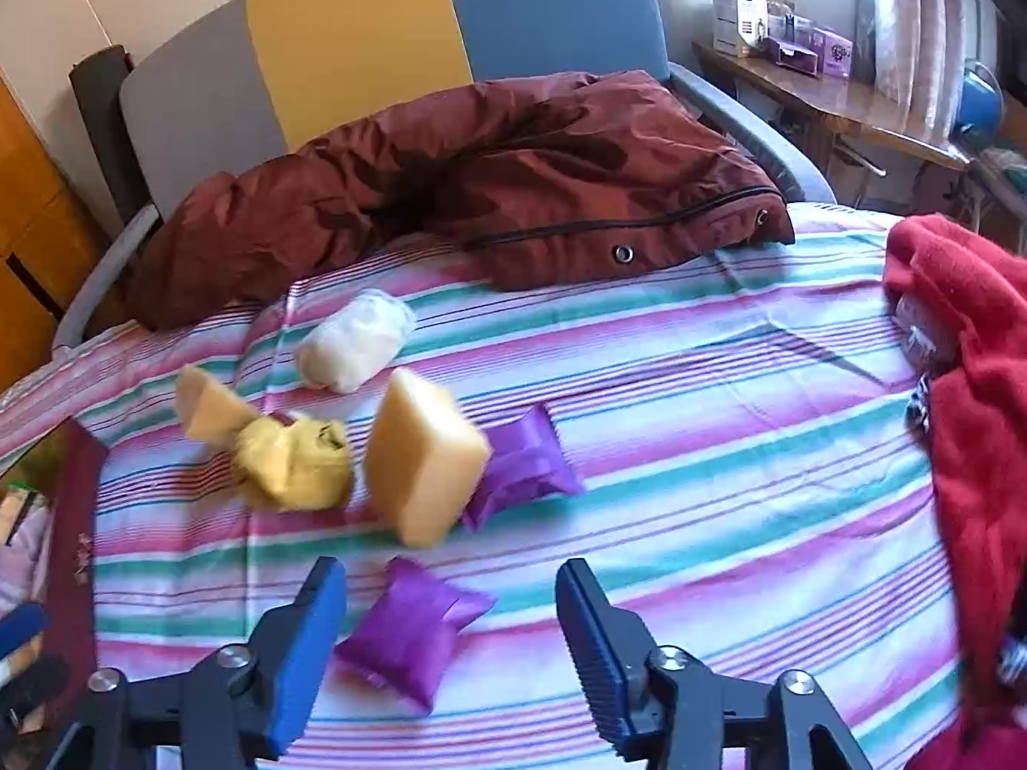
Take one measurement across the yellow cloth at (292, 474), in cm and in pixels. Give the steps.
Physical size: about 4.7 cm
Opposite edges: (292, 422), (292, 510)
Size in pixels = 510 - 422 = 88 px
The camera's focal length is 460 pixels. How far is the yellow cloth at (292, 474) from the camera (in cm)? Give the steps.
Distance = focal length * physical size / size in pixels = 460 * 4.7 / 88 = 24.6 cm
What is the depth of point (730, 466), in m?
0.223
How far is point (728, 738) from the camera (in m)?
0.062
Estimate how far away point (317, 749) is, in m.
0.189
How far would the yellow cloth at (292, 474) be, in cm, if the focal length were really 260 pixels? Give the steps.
Distance = focal length * physical size / size in pixels = 260 * 4.7 / 88 = 13.9 cm
